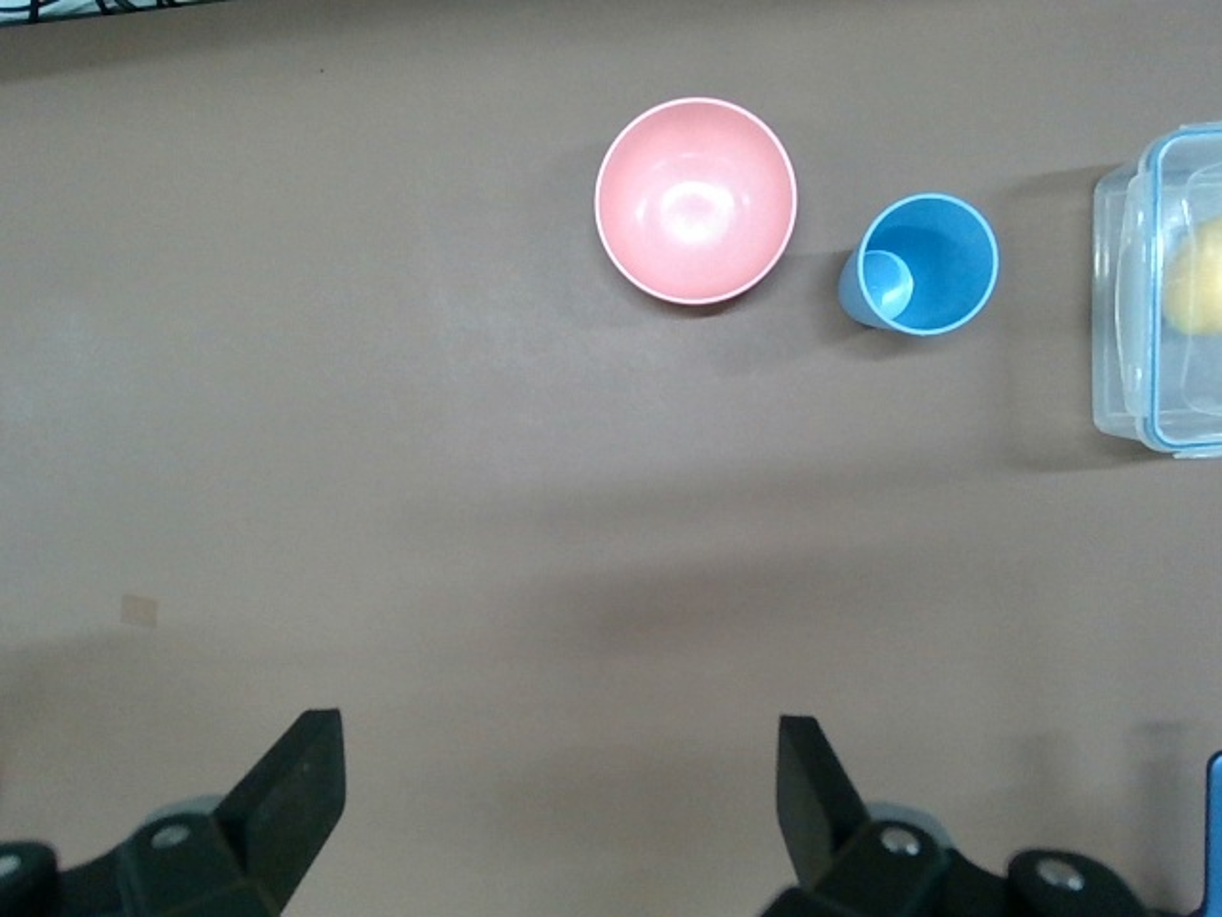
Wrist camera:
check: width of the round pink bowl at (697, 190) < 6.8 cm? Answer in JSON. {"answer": false}
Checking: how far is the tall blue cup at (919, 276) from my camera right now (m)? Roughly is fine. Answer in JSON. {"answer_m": 0.53}
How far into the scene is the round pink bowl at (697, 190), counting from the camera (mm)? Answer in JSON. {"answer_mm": 532}
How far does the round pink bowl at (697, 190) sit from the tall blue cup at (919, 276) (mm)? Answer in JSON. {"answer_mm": 171}
